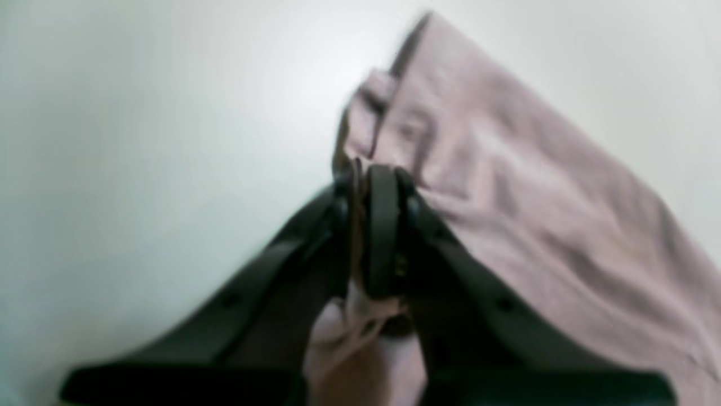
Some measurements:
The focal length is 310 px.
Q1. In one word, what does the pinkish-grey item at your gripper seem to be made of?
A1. Fabric

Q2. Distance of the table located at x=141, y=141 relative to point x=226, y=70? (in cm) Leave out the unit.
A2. 4.0

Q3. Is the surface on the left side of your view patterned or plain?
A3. It looks plain and pale, with no clear pattern.

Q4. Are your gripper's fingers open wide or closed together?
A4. Closed together

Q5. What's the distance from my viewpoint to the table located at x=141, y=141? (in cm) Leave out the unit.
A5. 10.8

